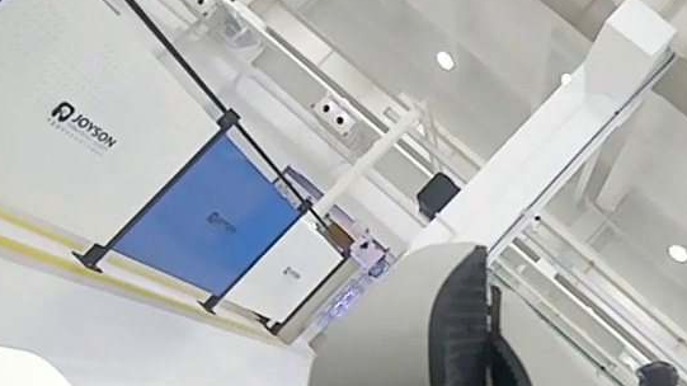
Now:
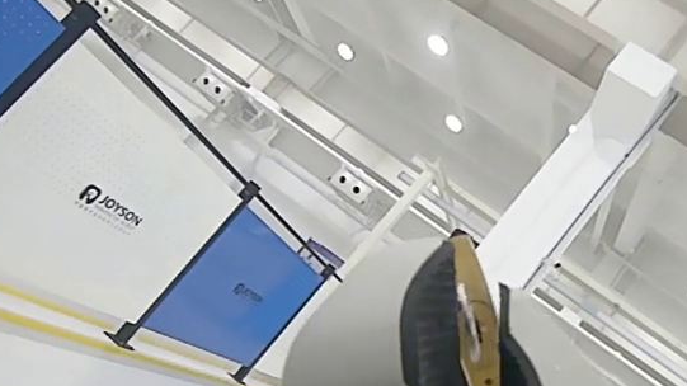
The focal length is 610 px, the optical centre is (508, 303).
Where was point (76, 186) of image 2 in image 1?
[49, 102]
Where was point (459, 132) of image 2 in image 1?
[449, 70]
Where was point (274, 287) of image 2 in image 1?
[248, 217]
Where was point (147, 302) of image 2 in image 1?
[118, 226]
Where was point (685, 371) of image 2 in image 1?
[652, 332]
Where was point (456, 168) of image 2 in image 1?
[443, 107]
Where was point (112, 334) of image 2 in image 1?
[80, 255]
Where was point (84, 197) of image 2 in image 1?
[57, 114]
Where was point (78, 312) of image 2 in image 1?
[45, 231]
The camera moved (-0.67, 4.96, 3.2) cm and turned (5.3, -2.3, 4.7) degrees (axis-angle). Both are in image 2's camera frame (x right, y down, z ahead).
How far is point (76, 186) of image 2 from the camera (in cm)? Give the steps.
In image 1: (49, 102)
Lens distortion: too large to triangulate
Depth ≈ 255.6 cm
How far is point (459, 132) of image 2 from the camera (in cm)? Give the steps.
In image 1: (449, 70)
Lens distortion: small
Without the rotation = (449, 70) rotated by (-5.3, 2.3, -4.7) degrees = (459, 138)
Parallax in y = 138 − 132 = 6 px, too small to triangulate
Depth ≈ 786.7 cm
